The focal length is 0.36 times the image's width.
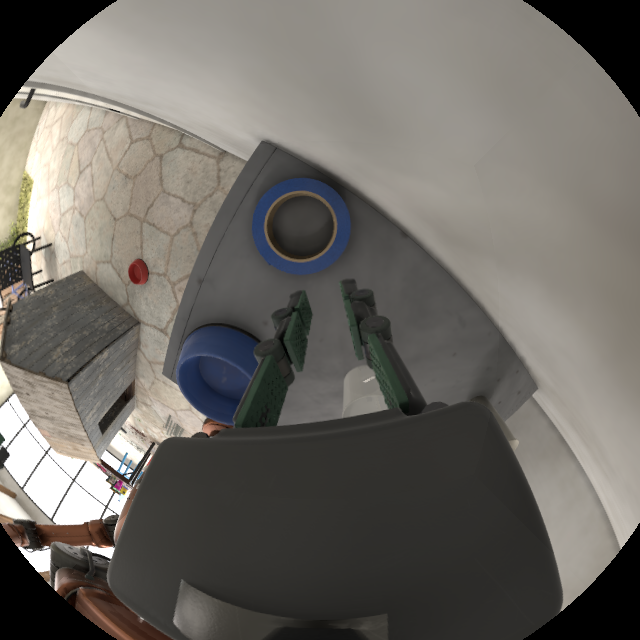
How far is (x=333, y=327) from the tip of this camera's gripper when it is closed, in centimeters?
14.8

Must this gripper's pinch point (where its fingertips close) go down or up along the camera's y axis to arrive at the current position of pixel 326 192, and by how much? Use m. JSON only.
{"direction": "up", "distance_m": 0.130}

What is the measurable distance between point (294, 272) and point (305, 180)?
107mm

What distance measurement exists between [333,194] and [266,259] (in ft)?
0.349

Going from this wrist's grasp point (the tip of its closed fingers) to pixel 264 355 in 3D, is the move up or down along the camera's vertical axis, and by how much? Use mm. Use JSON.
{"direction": "down", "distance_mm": 26}

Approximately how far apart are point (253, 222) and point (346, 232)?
0.106 meters

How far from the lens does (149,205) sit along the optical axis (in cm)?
102.4

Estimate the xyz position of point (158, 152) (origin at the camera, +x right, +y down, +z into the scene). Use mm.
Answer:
(-989, -1026, 877)

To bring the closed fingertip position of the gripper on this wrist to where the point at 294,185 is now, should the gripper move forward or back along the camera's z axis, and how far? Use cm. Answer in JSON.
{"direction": "forward", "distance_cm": 4.8}

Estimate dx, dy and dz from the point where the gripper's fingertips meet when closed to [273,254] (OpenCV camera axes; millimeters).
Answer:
(-58, -68, 82)

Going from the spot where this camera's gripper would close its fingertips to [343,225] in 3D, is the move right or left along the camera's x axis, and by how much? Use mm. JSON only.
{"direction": "right", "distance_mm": 22}

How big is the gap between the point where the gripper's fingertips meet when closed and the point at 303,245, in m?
0.133

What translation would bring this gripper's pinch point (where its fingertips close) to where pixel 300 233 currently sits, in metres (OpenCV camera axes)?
(-0.028, -0.098, 0.094)

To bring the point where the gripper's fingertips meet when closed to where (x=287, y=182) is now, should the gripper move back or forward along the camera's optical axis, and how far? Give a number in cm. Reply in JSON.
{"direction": "forward", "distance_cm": 4.6}

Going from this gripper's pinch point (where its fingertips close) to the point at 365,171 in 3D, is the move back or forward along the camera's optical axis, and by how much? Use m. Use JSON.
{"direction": "back", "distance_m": 0.031}

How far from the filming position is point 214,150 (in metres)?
0.906

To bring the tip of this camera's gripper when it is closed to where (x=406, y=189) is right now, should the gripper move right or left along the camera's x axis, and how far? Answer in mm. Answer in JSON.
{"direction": "right", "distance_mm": 50}

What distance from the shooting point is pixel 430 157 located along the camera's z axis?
0.066m

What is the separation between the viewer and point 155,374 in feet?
5.247

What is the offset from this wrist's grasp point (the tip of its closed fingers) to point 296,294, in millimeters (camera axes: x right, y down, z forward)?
(-22, -12, 6)
